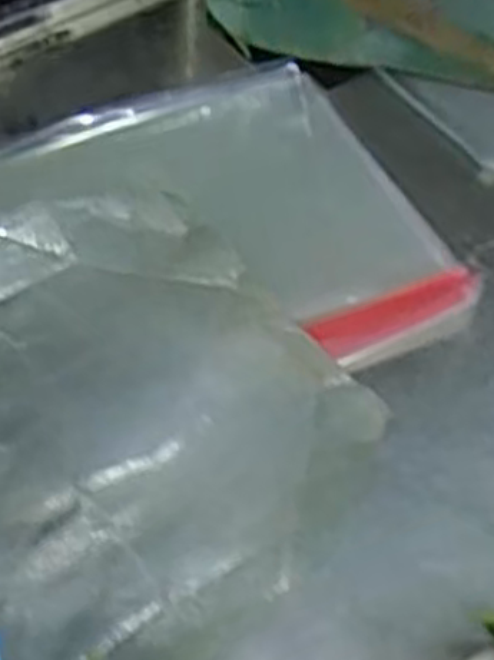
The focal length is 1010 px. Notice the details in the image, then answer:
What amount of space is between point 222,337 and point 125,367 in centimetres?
6.3

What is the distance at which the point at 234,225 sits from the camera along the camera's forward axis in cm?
67.8

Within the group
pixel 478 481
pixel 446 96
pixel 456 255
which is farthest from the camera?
pixel 446 96

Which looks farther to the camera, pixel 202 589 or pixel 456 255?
pixel 456 255

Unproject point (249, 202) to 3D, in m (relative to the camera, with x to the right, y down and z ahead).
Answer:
(0.002, -0.084, 0.687)

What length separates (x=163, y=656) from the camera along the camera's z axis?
1.652 ft

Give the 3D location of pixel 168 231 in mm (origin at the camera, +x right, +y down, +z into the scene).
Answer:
(-52, -65, 678)

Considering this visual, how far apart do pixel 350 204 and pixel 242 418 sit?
0.615 feet

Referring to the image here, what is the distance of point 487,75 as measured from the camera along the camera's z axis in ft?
2.590

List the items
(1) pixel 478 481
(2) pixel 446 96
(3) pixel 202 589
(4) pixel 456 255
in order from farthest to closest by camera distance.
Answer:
1. (2) pixel 446 96
2. (4) pixel 456 255
3. (1) pixel 478 481
4. (3) pixel 202 589

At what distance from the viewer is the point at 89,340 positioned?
61.9 centimetres

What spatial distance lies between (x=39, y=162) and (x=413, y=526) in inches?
14.49

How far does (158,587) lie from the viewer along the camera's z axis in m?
0.527

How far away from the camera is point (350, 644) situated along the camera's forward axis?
524 millimetres

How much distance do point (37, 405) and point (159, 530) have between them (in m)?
0.107

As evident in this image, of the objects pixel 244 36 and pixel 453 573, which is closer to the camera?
pixel 453 573

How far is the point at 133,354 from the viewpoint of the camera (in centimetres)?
61.3

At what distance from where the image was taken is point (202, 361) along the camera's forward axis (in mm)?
613

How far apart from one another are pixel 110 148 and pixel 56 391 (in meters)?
0.216

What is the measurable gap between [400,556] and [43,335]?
25.3 centimetres

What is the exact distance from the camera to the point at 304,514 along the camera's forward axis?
56.2cm

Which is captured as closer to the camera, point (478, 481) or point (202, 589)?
point (202, 589)

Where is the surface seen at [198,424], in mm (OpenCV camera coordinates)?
(-29, 56, 589)
